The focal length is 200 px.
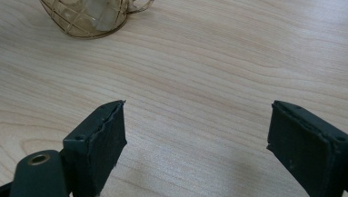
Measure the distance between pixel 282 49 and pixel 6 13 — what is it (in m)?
0.269

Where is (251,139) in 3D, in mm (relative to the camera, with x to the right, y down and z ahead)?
(50, 26, 125)

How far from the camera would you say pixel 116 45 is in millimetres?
175

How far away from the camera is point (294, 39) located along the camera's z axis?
177 mm

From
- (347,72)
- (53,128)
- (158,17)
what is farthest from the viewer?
(158,17)

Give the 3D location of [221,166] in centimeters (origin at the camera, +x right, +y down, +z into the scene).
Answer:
(2.8, 4.1, 11.6)

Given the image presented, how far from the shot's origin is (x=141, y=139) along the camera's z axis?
0.127m

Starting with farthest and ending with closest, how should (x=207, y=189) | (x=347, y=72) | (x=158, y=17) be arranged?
(x=158, y=17), (x=347, y=72), (x=207, y=189)

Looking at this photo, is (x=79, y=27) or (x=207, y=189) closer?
(x=207, y=189)

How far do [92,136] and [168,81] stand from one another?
9.4 centimetres

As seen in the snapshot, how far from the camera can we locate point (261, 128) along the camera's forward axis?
129 millimetres

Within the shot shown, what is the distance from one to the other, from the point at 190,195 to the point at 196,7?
0.178m

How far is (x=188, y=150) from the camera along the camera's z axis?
0.122m

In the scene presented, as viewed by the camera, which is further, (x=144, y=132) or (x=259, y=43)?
(x=259, y=43)

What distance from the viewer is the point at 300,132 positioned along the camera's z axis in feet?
0.231

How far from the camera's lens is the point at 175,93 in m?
0.145

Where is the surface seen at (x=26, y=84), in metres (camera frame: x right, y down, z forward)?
(-0.112, -0.010, 0.152)

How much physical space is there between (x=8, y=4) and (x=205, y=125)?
241 millimetres

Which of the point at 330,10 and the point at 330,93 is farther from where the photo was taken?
the point at 330,10

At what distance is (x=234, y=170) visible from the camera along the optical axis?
0.378ft

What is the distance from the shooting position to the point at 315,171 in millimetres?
65

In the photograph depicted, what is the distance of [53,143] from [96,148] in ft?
0.261

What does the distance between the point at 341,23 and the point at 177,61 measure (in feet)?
0.559
